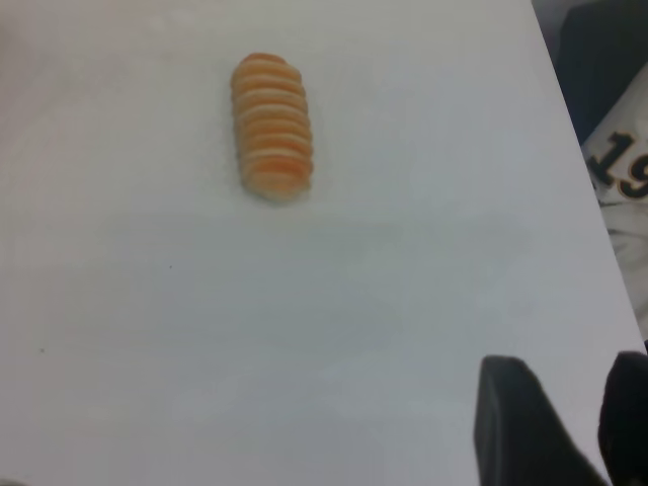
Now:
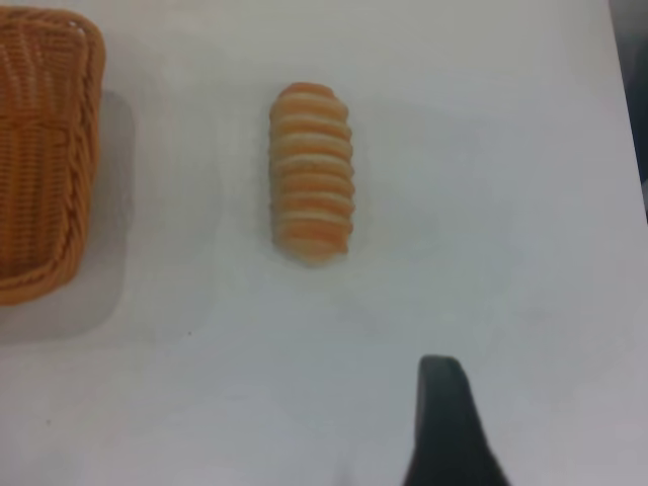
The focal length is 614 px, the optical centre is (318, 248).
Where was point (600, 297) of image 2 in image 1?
[543, 214]
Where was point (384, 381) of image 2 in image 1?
[353, 294]
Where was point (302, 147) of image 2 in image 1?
[261, 99]
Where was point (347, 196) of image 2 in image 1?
[306, 139]
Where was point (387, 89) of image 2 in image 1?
[335, 62]
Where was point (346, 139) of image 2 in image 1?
[301, 95]
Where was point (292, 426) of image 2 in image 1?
[271, 337]
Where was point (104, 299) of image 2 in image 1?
[90, 243]
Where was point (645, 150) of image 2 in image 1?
[575, 110]
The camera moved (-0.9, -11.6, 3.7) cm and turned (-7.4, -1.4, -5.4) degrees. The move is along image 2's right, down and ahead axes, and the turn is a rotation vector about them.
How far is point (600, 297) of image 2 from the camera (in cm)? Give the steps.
Same point in image 1: (543, 214)
Lens distortion: small
Corrected for the turn = (543, 214) rotated by (7.4, 1.4, 5.4) degrees = (569, 156)
Disparity in y = 156 − 297 = -141 px
Pixels from centre = 156 − 248 = -92 px
Depth = (focal length × move down − pixels from centre × move ahead) ÷ disparity = (614 × (-11.6) − (-92) × 3.7) ÷ (-141) = (-7122.4 − (-340.4)) ÷ (-141) = -6782 ÷ (-141) = 48.1 cm
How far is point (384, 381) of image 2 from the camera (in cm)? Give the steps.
Same point in image 1: (353, 294)
Lens distortion: small
Corrected for the turn = (353, 294) rotated by (7.4, 1.4, 5.4) degrees = (367, 219)
Disparity in y = 219 − 381 = -162 px
Pixels from centre = 219 − 248 = -29 px
Depth = (focal length × move down − pixels from centre × move ahead) ÷ disparity = (614 × (-11.6) − (-29) × 3.7) ÷ (-162) = (-7122.4 − (-107.3)) ÷ (-162) = -7015.1 ÷ (-162) = 43.3 cm
